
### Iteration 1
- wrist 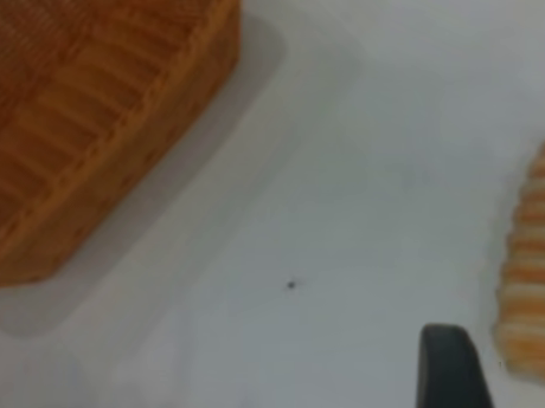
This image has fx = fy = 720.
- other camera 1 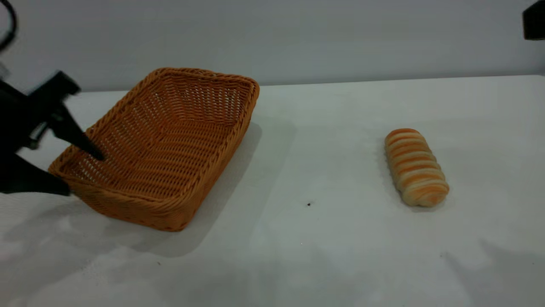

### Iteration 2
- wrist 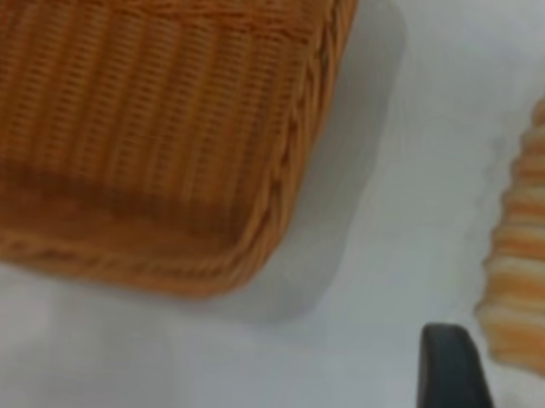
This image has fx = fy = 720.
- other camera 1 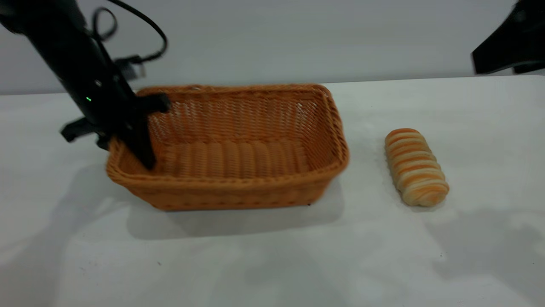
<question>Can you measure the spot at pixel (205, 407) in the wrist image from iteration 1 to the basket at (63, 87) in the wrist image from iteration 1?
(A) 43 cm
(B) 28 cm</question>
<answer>(B)</answer>
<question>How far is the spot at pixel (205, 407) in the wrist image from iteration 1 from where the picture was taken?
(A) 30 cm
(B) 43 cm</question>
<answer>(B)</answer>
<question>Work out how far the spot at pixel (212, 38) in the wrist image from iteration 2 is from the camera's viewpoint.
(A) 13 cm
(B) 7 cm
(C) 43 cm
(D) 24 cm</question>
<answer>(C)</answer>
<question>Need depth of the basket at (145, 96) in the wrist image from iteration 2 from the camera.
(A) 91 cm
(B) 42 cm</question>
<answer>(B)</answer>
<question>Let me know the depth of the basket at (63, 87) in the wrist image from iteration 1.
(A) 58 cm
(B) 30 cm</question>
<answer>(A)</answer>
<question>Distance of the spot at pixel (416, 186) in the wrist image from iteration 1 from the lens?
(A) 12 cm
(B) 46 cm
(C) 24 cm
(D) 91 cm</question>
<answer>(B)</answer>
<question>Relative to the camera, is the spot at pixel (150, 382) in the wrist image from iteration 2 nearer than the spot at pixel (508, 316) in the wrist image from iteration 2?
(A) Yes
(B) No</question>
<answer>(B)</answer>
